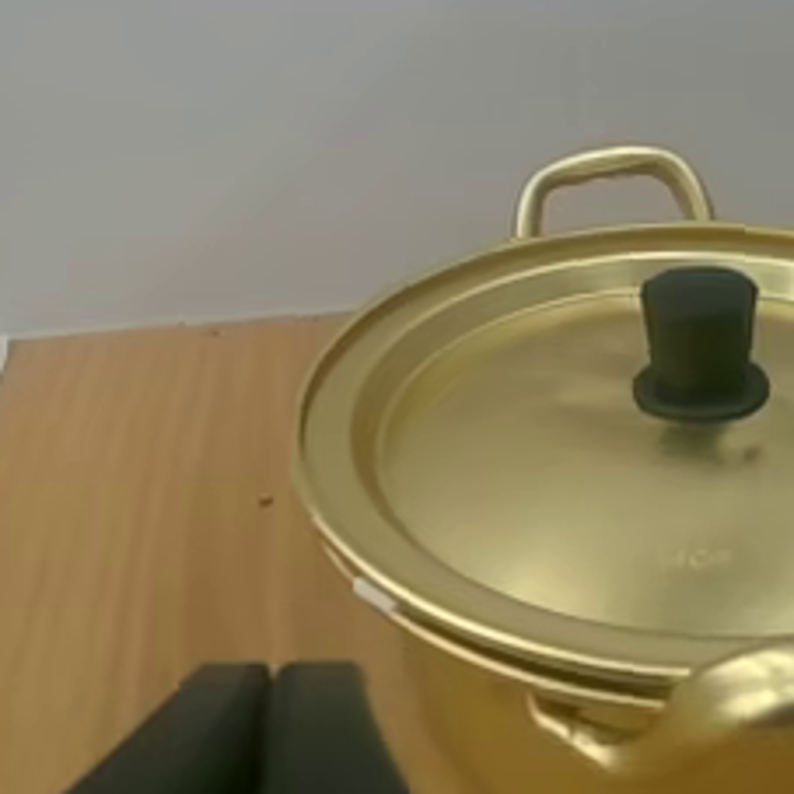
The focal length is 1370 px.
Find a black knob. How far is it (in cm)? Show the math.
Location: (701, 309)
Endpoints: (701, 267), (701, 421)
Span in the image = 421 - 267 = 154 px
True span ≈ 3.1 cm
Depth = focal length * true span / span in the image = 1370 * 3.1 / 154 = 27.6 cm
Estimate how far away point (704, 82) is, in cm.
46.0
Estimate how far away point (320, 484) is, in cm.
27.0
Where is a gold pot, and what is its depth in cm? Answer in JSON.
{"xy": [725, 512], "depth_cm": 25.1}
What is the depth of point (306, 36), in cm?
44.5
